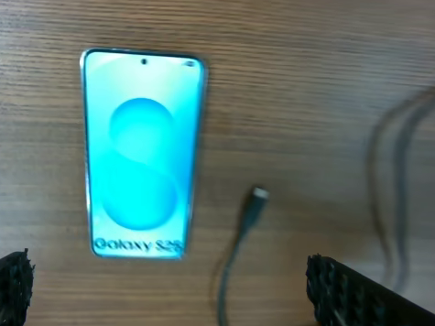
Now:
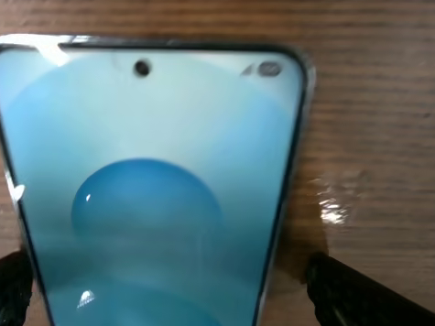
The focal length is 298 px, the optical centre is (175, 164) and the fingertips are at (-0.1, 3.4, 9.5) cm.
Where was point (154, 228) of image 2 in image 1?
[145, 130]
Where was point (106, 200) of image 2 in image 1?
[126, 115]
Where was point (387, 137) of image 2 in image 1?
[240, 95]
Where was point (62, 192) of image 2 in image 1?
[107, 111]
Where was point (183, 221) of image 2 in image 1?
[158, 126]
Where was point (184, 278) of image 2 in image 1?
[157, 158]
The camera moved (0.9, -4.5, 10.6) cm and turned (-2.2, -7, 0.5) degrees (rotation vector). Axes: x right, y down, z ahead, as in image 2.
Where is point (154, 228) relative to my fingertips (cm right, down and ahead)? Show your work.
Match in image 1: (145, 130)
Lens distortion: small
Corrected for the turn = (145, 130) rotated by (2.2, 7, -0.5) degrees = (181, 119)
Shift in y = 119 − 228 = -109 px
Pixels from centre = 119 − 164 = -45 px
Depth = (focal length × move down − pixels from centre × move ahead) / shift = (298 × (-4.5) − (-45) × 10.6) / (-109) = (-1341 − (-477)) / (-109) = -864 / (-109) = 7.9 cm
Right of the camera = (x − centre x) × depth / focal length = (154 − 175) × 7.9 / 298 = -0.6 cm
Down from the camera = (y − centre y) × depth / focal length = (228 − 164) × 7.9 / 298 = 1.7 cm
Offset = (right, down, depth) − fingertips = (-0.6, 1.7, 7.9) − (-0.1, 3.4, 9.5) = (-0.5, -1.7, -1.6) cm
Between the fingers? no
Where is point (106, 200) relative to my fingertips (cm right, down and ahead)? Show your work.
Match in image 1: (126, 115)
Lens distortion: small
Corrected for the turn = (126, 115) rotated by (2.2, 7, -0.5) degrees = (162, 104)
Shift in y = 104 − 200 = -96 px
Pixels from centre = 104 − 164 = -60 px
Depth = (focal length × move down − pixels from centre × move ahead) / shift = (298 × (-4.5) − (-60) × 10.6) / (-96) = (-1341 − (-636)) / (-96) = -705 / (-96) = 7.3 cm
Right of the camera = (x − centre x) × depth / focal length = (106 − 175) × 7.3 / 298 = -1.7 cm
Down from the camera = (y − centre y) × depth / focal length = (200 − 164) × 7.3 / 298 = 0.9 cm
Offset = (right, down, depth) − fingertips = (-1.7, 0.9, 7.3) − (-0.1, 3.4, 9.5) = (-1.6, -2.5, -2.2) cm
Between the fingers? no
